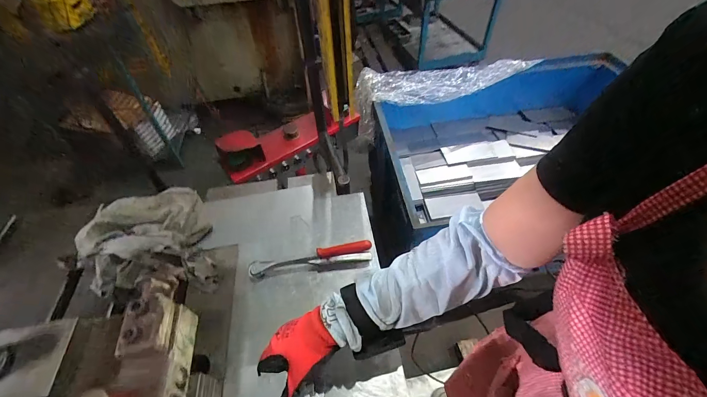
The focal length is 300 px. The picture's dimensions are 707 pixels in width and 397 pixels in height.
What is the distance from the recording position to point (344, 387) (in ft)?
1.393

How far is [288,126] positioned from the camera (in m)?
1.150

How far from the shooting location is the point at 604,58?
1678mm

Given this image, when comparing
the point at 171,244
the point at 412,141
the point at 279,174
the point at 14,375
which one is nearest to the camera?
the point at 14,375

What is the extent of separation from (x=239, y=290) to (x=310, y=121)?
33.12 inches

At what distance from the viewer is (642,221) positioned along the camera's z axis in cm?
18.8

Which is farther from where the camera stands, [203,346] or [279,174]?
[279,174]

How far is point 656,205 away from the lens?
181mm

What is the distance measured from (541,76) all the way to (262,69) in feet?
6.387

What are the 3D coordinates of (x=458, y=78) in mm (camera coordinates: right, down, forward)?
(554, -638, 1589)

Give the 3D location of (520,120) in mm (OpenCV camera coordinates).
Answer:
(990, -464, 1779)

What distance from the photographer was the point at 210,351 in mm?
458

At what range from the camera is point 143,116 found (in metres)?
1.934

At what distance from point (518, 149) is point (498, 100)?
0.311 metres

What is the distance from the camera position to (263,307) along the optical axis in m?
0.496

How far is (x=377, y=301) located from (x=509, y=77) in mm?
1712

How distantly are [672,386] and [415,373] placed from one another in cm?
114.8

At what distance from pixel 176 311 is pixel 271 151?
2.651 ft

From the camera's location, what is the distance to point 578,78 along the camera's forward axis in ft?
5.602

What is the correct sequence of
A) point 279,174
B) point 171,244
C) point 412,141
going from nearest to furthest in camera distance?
point 171,244
point 279,174
point 412,141

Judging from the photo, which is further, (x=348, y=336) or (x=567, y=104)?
(x=567, y=104)

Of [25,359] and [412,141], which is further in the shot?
[412,141]

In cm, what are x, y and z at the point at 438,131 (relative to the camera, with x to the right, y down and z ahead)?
(49.3, -38.8, 174.2)
